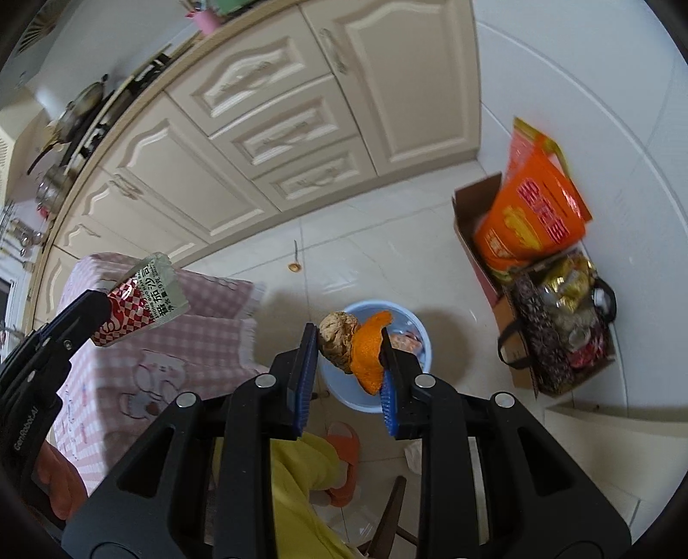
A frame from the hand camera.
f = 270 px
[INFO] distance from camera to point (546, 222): 18.3 inches
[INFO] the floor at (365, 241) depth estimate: 37.3 inches
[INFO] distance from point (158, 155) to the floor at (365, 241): 30.6 inches
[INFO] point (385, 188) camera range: 39.5 inches
